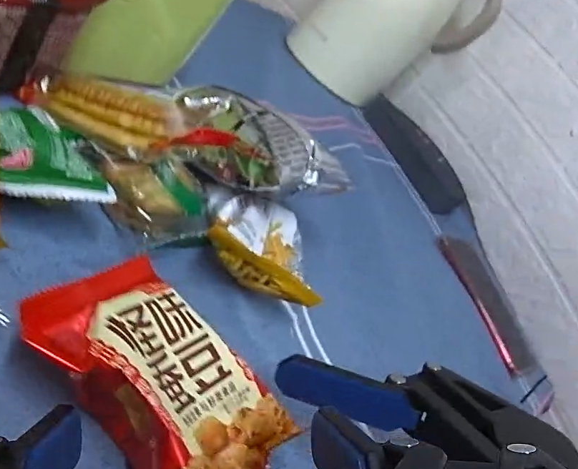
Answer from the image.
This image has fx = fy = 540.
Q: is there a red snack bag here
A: Yes.
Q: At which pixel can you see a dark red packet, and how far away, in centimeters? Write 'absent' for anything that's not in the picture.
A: (x=34, y=21), 21.3 centimetres
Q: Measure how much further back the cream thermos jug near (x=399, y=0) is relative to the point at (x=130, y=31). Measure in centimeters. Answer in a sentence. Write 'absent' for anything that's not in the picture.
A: The cream thermos jug near (x=399, y=0) is 25.9 centimetres farther back.
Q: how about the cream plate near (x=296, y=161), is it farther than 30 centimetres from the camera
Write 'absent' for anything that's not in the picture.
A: absent
